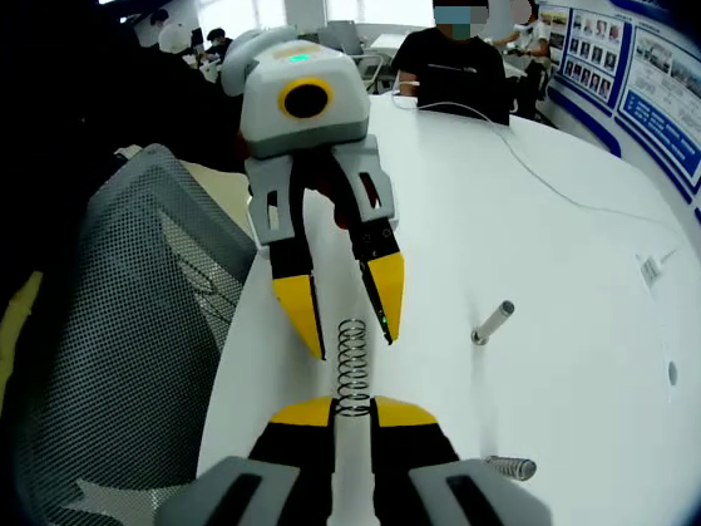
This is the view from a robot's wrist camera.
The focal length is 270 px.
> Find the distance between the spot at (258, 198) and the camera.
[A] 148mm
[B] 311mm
A
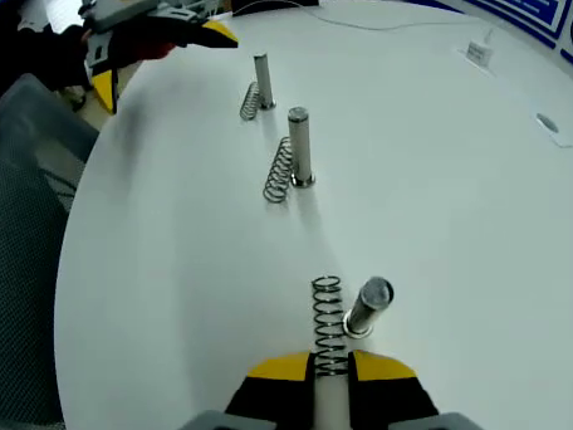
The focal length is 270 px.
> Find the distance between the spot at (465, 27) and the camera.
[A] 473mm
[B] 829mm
A
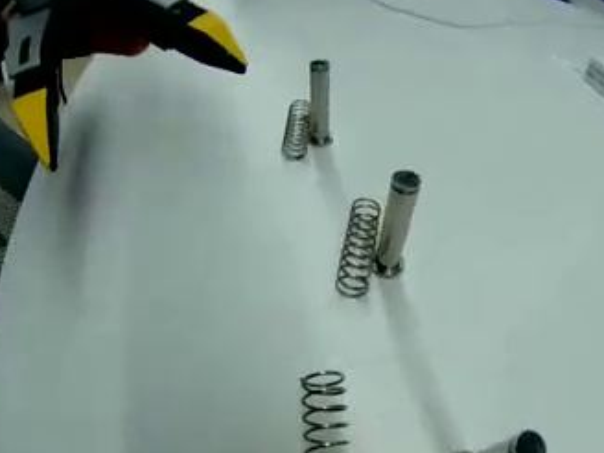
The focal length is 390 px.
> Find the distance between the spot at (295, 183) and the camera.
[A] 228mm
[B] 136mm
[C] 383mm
A
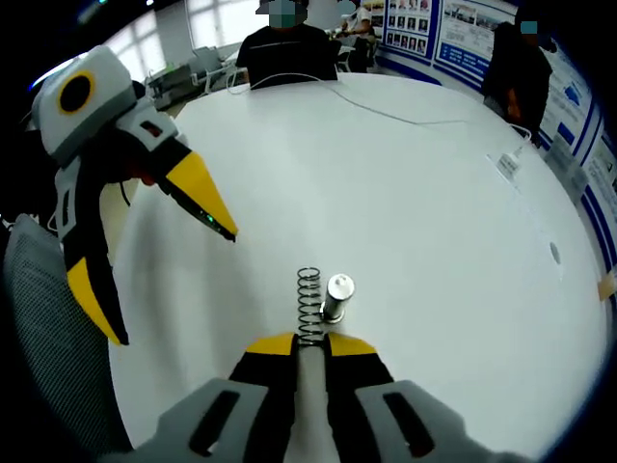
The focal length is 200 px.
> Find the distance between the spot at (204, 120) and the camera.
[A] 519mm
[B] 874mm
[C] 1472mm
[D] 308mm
D
